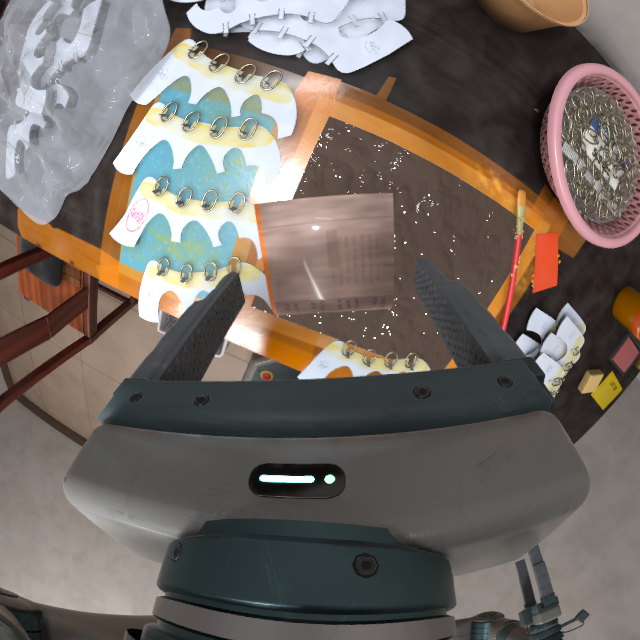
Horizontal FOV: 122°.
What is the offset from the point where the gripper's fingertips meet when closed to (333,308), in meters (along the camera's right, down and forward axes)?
(0.006, 0.018, 0.042)

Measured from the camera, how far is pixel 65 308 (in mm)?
656

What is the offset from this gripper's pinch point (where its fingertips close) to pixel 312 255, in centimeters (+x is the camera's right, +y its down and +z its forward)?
(-1.1, -2.1, 1.5)

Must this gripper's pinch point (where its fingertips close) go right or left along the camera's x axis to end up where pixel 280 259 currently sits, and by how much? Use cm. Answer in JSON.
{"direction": "left", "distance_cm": 3.5}

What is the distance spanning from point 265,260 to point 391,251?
9.6 centimetres

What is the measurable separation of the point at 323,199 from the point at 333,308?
0.090 m

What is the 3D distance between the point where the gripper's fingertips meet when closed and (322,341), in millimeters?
232

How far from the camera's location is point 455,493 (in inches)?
1.77

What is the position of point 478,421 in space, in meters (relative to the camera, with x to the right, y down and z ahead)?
(0.038, 0.024, 0.062)

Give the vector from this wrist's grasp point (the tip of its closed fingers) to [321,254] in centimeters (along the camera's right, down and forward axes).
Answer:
(-0.4, -2.1, 1.4)

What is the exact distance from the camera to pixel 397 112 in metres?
0.278

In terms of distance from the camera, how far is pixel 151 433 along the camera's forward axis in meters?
0.065

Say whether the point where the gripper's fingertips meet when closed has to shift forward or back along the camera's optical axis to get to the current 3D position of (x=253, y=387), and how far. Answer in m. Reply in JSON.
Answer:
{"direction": "back", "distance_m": 0.127}

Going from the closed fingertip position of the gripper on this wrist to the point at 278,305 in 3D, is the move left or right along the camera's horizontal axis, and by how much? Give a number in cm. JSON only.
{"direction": "left", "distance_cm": 3.9}

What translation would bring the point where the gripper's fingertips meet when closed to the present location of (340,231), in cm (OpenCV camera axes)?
(1.0, -3.6, 0.5)

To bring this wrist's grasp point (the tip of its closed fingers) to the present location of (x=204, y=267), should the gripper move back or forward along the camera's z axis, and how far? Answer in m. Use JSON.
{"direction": "forward", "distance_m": 0.172}

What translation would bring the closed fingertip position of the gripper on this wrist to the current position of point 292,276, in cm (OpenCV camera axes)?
(-2.6, -0.6, 2.4)

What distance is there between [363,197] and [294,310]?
10.7 cm

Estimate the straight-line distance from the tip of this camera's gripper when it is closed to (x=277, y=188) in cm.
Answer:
18.6

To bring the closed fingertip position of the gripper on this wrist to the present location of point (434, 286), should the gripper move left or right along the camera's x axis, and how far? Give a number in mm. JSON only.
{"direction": "right", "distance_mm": 57}
